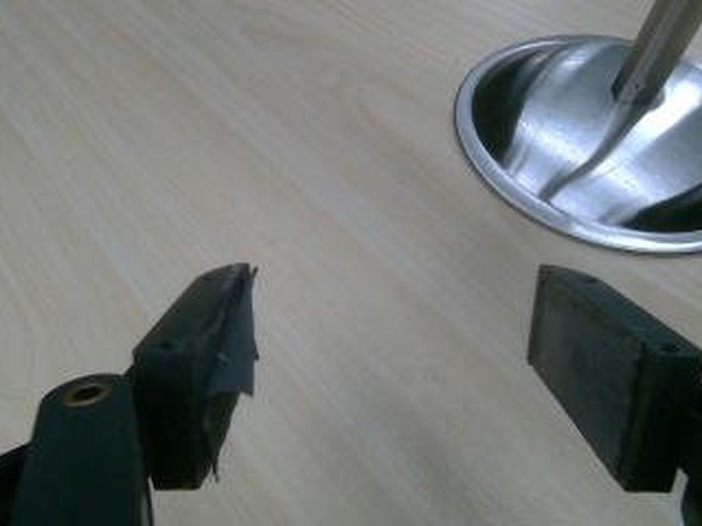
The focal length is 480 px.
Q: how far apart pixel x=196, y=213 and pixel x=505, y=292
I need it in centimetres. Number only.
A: 12.8
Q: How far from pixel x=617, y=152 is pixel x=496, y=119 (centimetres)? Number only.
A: 5.4
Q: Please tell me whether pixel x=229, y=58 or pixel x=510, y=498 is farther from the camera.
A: pixel x=229, y=58
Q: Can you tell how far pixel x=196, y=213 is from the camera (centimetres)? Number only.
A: 19.9
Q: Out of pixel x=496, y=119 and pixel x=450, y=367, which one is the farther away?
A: pixel x=496, y=119
